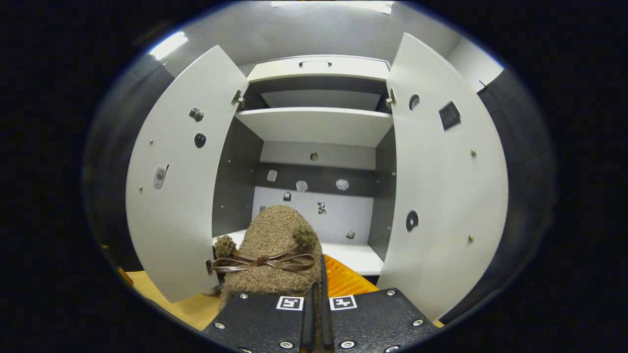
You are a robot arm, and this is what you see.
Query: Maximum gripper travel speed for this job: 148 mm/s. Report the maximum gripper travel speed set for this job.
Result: 148 mm/s
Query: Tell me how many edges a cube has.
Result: 12 edges
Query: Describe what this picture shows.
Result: A fisheye view shows a black gripper and a brown fuzzy item with a ribbon bow in front of a white cabinet with a grey interior and small stickers or marks on its surfaces.
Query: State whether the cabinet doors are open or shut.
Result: Both of the cabinet doors are wide open.
Query: Does point (247, 159) fall at a range of less than 10 in from the camera?
Result: No.
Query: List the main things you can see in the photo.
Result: A white cabinet with two doors, a brown fuzzy item with a ribbon bow, some orange fabric, and a black gripper with two printed square markers.
